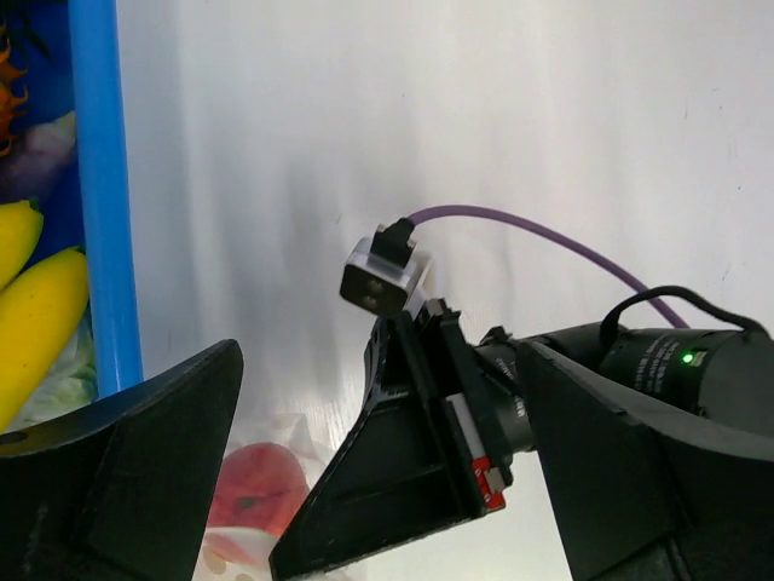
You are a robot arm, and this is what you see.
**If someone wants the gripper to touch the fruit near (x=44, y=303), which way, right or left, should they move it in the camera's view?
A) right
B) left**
B) left

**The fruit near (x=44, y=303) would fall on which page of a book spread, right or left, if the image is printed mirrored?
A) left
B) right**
B) right

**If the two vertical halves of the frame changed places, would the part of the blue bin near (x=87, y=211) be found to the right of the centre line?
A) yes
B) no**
A) yes

